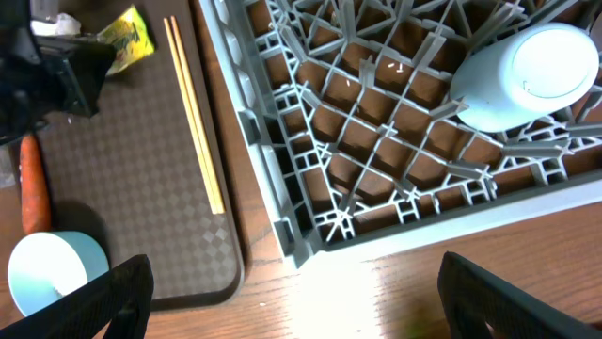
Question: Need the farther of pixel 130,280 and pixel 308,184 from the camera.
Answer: pixel 308,184

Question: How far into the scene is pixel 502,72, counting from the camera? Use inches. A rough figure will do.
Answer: approximately 8 inches

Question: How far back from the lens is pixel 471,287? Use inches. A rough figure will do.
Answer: approximately 3 inches

